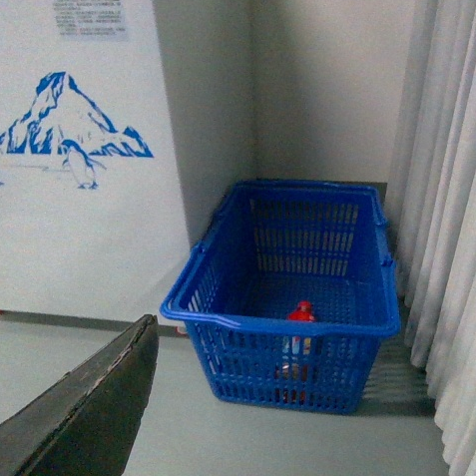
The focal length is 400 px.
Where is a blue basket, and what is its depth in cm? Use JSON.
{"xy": [283, 243], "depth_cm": 97.8}
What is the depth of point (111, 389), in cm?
7.8
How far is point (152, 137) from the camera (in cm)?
59.2
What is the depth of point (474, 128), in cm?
51.9
